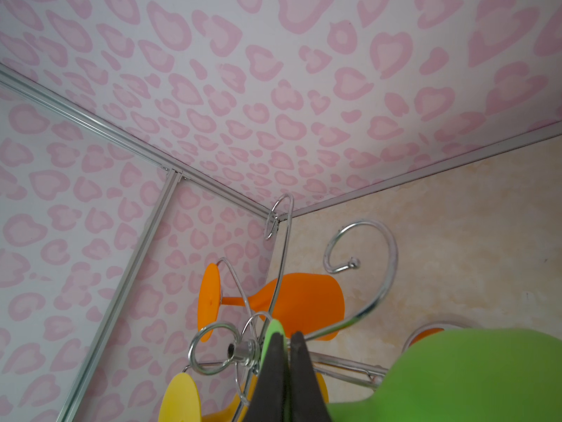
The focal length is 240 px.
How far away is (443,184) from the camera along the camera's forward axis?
0.438 meters

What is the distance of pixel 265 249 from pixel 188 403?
724mm

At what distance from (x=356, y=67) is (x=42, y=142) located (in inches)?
29.87

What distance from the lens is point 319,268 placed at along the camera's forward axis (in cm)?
62.1

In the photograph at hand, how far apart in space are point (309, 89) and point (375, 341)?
445 mm

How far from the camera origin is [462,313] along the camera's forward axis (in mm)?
343

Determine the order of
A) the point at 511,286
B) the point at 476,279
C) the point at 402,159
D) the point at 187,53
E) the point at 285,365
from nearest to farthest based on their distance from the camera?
1. the point at 285,365
2. the point at 511,286
3. the point at 476,279
4. the point at 187,53
5. the point at 402,159

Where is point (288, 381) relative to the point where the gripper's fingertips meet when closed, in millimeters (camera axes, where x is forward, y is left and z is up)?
(-16, -2, -2)

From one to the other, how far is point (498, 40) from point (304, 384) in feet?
1.399

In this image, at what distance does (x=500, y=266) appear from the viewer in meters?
0.328

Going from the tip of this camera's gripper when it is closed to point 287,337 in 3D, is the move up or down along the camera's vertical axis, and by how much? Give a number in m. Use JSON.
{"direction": "down", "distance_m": 0.095}

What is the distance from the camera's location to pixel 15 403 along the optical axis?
0.508 meters

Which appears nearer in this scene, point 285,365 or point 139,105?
point 285,365

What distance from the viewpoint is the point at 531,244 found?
0.312 m

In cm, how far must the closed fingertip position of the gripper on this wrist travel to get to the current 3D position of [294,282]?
22.5

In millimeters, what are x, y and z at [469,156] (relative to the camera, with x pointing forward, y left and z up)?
(431, -347, 94)

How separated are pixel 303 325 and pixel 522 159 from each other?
0.406m

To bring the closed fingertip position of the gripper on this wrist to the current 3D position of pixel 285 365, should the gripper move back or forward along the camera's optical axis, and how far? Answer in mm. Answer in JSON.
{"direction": "back", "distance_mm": 18}

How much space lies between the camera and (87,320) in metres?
0.596

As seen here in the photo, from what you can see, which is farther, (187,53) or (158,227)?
(158,227)

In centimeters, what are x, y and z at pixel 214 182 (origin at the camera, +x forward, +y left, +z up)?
(81.6, 23.0, 9.0)

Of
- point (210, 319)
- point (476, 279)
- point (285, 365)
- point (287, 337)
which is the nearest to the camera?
point (285, 365)

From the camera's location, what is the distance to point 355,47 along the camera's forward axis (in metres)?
0.345

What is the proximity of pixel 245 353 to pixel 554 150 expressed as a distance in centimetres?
47.9

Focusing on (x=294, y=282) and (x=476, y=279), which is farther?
(x=476, y=279)

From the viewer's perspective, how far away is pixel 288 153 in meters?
0.591

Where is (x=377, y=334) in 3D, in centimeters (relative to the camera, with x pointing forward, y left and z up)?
(43.1, -17.8, -21.3)
